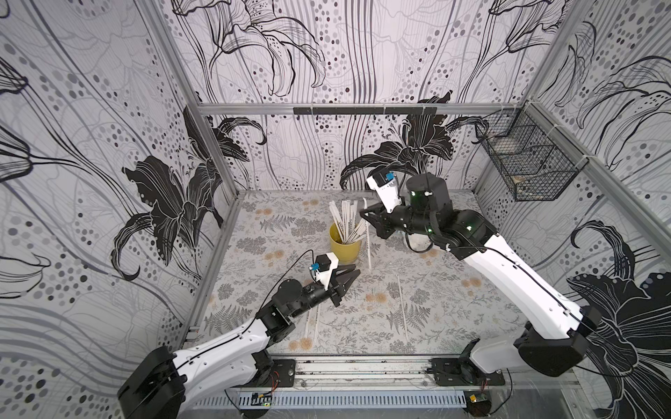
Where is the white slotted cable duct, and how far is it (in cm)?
(418, 400), 71.2 cm
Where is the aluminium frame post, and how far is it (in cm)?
(152, 10), 70.1 cm
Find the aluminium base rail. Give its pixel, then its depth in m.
(309, 372), 0.765 m
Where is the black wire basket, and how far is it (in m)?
(532, 154), 0.911 m
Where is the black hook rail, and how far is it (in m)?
(296, 110), 0.921 m
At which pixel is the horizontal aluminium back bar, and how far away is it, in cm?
(359, 108), 95.1 cm
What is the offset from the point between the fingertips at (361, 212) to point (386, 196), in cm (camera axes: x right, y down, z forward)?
4.6, -3.6, -9.8
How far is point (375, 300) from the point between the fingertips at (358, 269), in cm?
26.2
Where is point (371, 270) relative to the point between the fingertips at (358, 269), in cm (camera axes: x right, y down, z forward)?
6.6, 6.1, 27.1
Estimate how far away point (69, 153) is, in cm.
51.3
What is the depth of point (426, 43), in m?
0.80
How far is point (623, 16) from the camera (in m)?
0.62
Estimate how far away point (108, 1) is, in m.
0.60
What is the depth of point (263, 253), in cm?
102.5
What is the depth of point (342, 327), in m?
0.84
